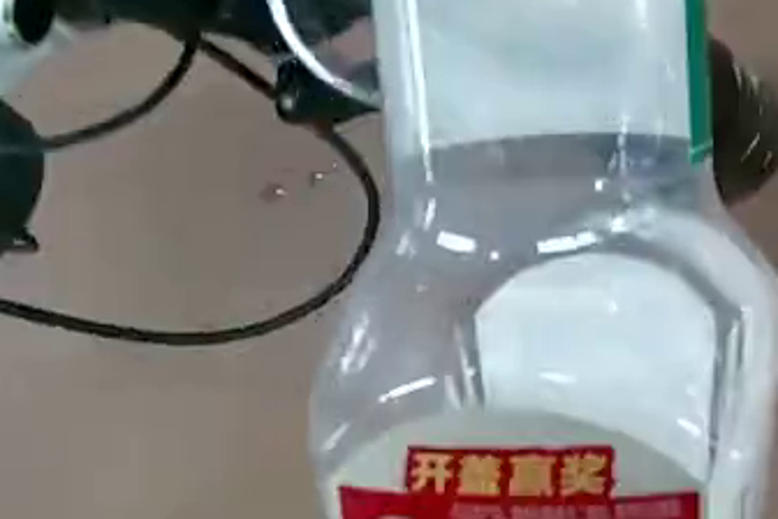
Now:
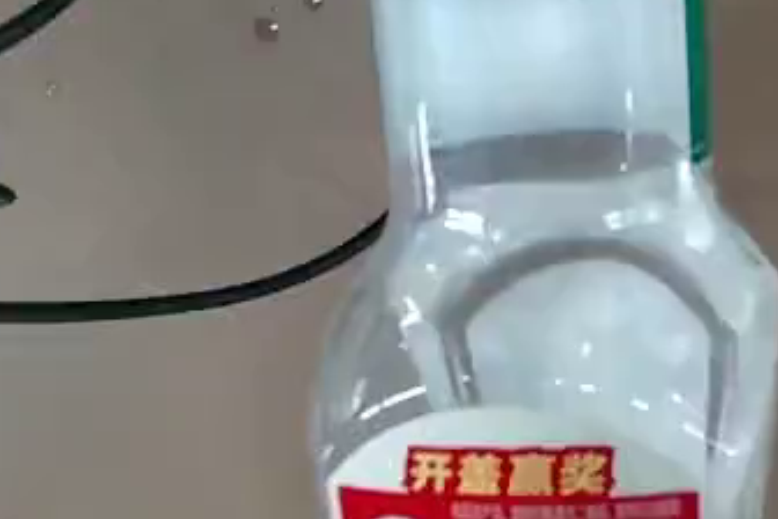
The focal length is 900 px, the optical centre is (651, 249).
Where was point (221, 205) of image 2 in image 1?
[187, 331]
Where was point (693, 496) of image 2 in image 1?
moved
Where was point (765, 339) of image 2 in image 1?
moved
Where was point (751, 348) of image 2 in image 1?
moved
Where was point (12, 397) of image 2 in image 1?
out of view
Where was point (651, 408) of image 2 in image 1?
moved
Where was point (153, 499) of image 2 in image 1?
out of view
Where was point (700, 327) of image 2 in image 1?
moved
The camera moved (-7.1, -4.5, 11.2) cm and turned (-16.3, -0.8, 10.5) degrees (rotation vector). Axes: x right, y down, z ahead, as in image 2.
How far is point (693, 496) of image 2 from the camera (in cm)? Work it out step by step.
Same point in image 1: it moved, so can't triangulate
Depth by eye ≈ 10.0 cm
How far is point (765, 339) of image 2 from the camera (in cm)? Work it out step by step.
Same point in image 1: it moved, so can't triangulate
Depth by eye ≈ 11.1 cm
